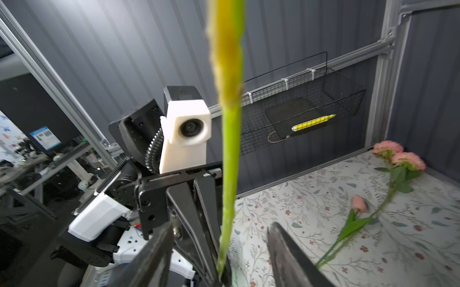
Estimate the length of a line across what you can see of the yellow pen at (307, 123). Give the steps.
Physical span: about 12.9 cm
Edges: (291, 129), (335, 114)
Apparent span = sqrt((335 - 291)^2 + (129 - 114)^2) = 46 px
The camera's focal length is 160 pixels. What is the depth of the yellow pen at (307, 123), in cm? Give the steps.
Depth = focal length * physical span / apparent span = 160 * 12.9 / 46 = 44.9 cm
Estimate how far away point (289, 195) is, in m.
0.63
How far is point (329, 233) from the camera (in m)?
0.48
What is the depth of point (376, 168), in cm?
59.4
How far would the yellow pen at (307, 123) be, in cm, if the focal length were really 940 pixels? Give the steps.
Depth = focal length * physical span / apparent span = 940 * 12.9 / 46 = 263.6 cm
